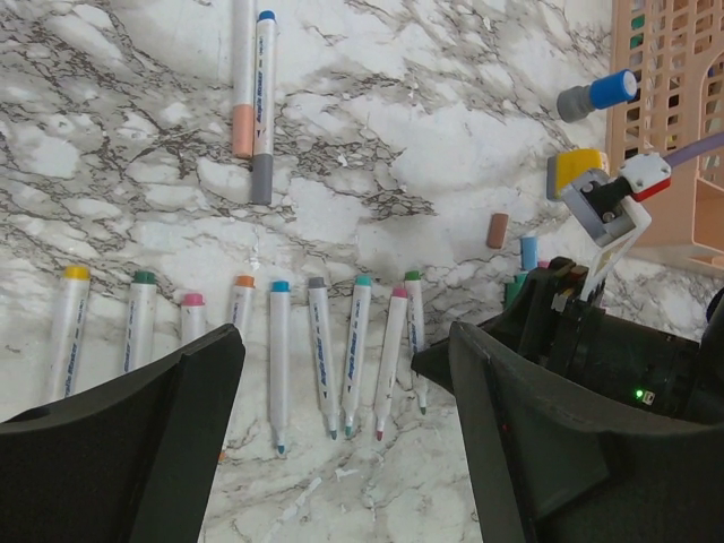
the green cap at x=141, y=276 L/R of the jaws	left
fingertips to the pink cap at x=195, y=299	6 inches
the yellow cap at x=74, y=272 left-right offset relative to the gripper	left: 6 inches
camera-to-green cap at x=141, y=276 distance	10 inches
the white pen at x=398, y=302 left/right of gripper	right
